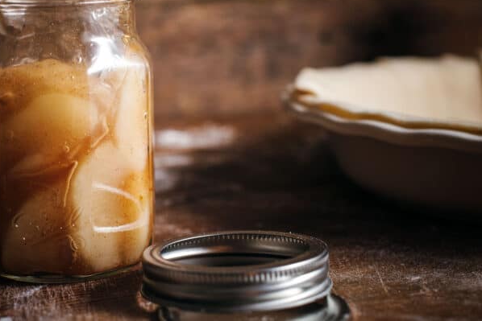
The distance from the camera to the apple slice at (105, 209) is 493 mm.
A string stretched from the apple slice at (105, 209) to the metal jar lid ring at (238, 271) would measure 77 mm.
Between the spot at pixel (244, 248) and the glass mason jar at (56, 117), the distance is 95 mm.
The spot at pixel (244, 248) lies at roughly 491 mm from the camera.
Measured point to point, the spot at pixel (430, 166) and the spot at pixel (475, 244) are 41 mm apart.
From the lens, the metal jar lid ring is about 440 mm away.
